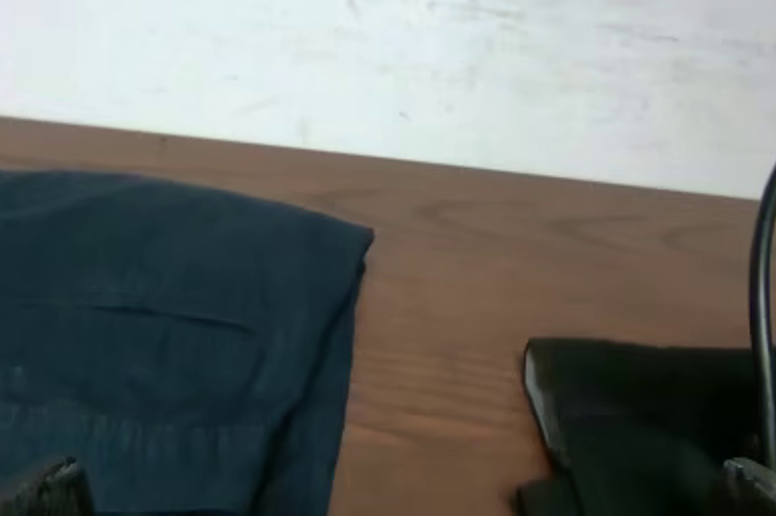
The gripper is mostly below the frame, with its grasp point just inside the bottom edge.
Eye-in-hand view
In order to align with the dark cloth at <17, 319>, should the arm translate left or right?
left
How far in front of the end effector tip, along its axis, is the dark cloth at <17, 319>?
18.2 cm
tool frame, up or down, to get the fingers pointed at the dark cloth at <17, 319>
down
